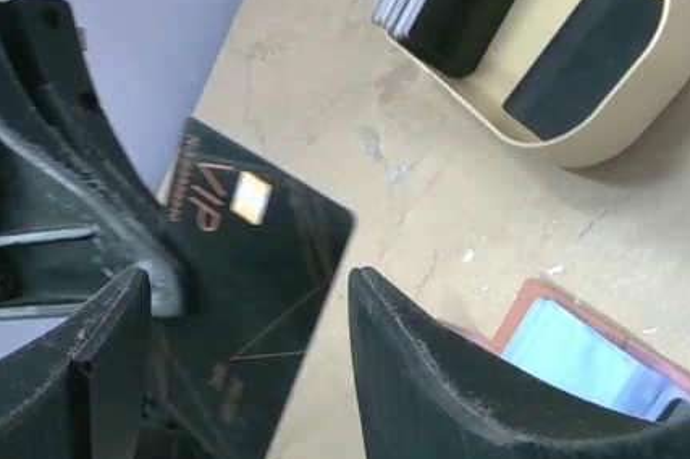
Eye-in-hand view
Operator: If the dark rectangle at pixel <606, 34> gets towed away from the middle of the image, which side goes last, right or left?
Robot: left
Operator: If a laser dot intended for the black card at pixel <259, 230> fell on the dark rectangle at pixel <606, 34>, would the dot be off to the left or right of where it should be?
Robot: right
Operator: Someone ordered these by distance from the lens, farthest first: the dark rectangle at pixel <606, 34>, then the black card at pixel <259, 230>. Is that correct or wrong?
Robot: correct
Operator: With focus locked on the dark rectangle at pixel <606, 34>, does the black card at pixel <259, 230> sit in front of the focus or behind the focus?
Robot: in front of the focus
